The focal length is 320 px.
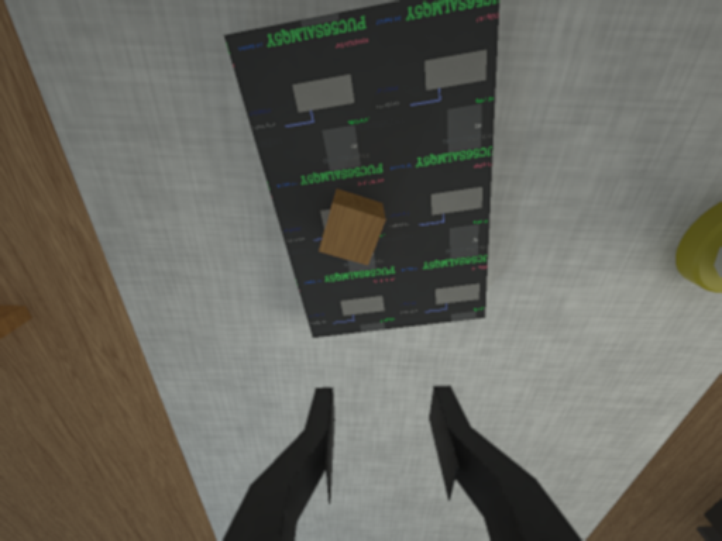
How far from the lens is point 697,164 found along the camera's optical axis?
0.248 meters

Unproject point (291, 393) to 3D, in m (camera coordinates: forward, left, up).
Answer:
(0.376, 0.083, -0.147)

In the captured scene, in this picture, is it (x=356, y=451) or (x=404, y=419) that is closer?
(x=404, y=419)

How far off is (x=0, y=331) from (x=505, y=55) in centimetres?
171.1

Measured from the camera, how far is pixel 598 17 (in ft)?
0.670

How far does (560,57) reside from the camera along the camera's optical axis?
214 millimetres

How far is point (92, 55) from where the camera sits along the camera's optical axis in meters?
0.215

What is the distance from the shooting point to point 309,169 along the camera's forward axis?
0.730 ft

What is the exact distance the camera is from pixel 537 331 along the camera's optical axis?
1.079 feet

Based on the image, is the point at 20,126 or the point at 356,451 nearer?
the point at 356,451

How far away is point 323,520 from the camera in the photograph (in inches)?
20.56

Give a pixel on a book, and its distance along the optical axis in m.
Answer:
[384, 142], 0.214 m

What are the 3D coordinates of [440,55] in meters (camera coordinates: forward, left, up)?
(0.190, -0.048, 0.129)

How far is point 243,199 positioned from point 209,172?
0.032m

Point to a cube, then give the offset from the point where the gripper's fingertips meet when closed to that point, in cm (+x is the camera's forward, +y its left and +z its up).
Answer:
(353, 227), offset (8.9, 1.3, 7.7)

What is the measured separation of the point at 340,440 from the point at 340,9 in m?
0.448

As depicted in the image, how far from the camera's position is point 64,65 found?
218 mm

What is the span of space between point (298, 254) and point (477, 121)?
0.159 metres

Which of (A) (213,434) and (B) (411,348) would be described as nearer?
(B) (411,348)
